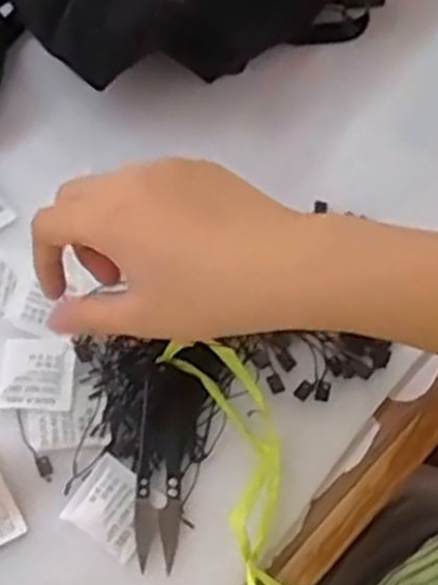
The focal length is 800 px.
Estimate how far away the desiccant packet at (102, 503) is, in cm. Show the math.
Endpoints: (77, 484), (151, 539)
Physical size ≈ 4.6 cm
Size in the image = sqrt((151 - 77)^2 + (539 - 484)^2) = 92 px
Distance from the camera = focal length * physical size / size in the image = 800 * 4.6 / 92 = 40.0 cm
